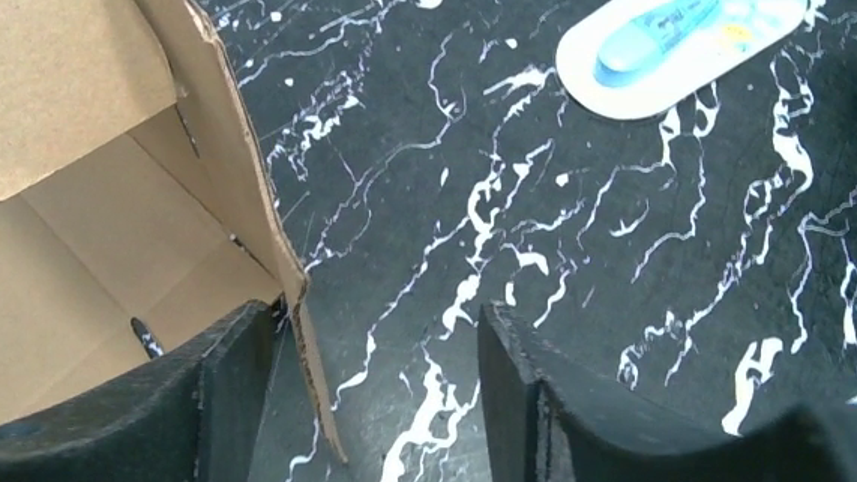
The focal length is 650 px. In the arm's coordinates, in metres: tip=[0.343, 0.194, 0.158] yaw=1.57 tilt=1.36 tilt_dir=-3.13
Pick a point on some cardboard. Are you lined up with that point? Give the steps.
Cardboard: pixel (12, 99)
Spot straight below the gripper: (391, 436)
Gap right in the picture ≈ -0.082 m
Gap up in the picture ≈ 0.044 m
Picture right, in the arm's axes = (cos(yaw), sin(yaw)) = (cos(1.57), sin(1.57)) = (0.001, 1.000)
Picture up, in the arm's axes = (-sin(yaw), cos(yaw)) = (-1.000, 0.001)
Move = gap right × picture right + gap up × picture up = -0.082 × (0.001, 1.000) + 0.044 × (-1.000, 0.001) = (-0.044, -0.082) m
New position = tip + move = (0.343, 0.194) + (-0.044, -0.082) = (0.299, 0.112) m
Distance to move = √((-0.044)² + (-0.082)²) = 0.093 m
Lined up (within 0.02 m)? 0.093 ≥ 0.02, so no
